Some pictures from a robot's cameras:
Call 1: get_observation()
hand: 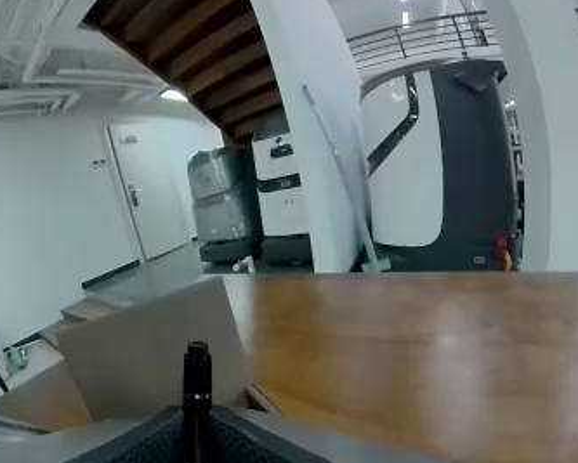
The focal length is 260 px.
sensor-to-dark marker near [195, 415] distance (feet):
0.3
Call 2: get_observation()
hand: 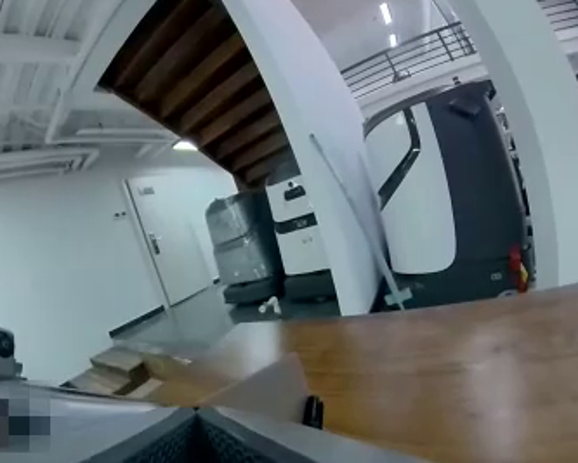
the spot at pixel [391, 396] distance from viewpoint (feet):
1.0
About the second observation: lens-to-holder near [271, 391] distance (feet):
0.5
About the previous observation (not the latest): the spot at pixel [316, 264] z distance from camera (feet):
4.0
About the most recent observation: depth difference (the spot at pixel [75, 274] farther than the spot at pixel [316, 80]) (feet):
1.6
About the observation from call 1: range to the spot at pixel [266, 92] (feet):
8.1
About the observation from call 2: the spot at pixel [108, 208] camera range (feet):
9.1
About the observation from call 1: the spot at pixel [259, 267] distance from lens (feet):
6.3
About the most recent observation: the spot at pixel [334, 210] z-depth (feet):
3.9
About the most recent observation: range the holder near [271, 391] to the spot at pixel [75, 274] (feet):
10.2
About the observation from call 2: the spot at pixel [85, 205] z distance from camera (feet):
8.3
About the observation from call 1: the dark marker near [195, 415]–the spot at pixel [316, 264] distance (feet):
3.7
